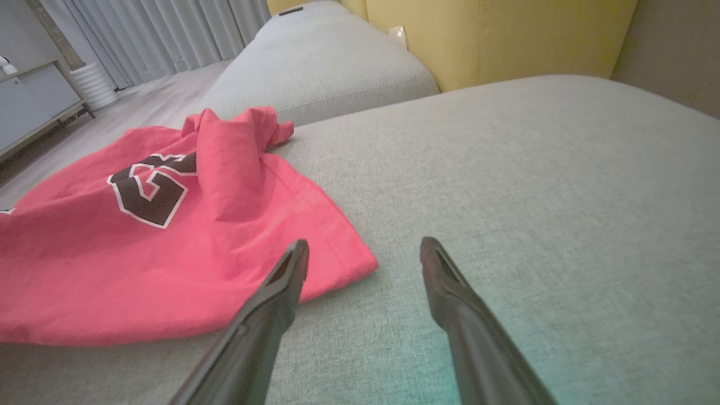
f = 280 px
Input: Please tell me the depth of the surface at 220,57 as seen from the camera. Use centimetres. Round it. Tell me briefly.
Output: Seen from the camera, the surface at 220,57 lies at a depth of 308 centimeters.
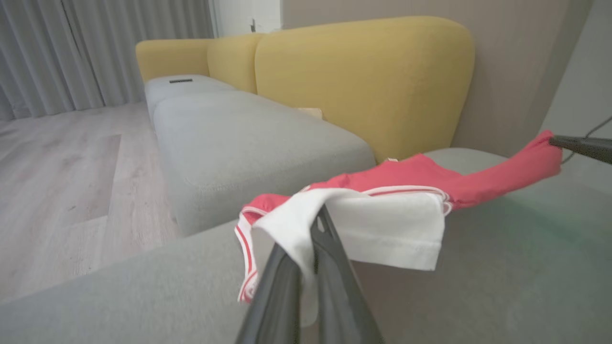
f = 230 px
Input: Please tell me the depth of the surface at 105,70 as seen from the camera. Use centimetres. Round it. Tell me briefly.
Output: Seen from the camera, the surface at 105,70 lies at a depth of 258 centimeters.
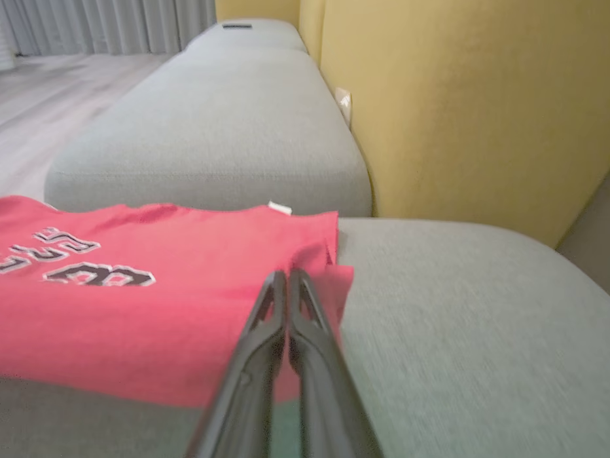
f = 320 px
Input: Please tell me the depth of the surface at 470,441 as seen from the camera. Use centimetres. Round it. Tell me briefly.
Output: Seen from the camera, the surface at 470,441 lies at a depth of 17 centimeters.
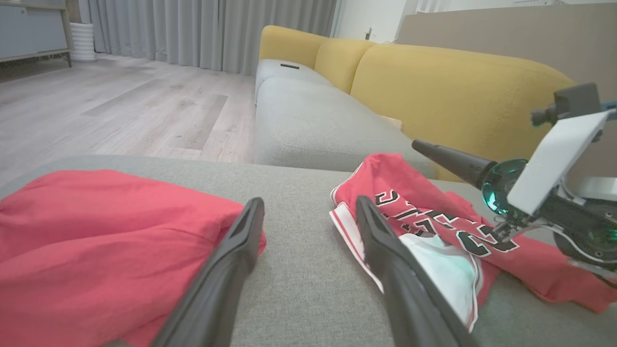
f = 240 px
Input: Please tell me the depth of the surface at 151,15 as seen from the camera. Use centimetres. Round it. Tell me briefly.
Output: Seen from the camera, the surface at 151,15 lies at a depth of 291 centimeters.
